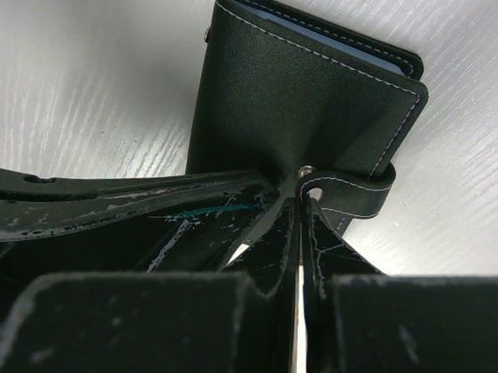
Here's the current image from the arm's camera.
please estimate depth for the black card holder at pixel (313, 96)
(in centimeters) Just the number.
13.2
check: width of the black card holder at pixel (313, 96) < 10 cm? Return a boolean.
true
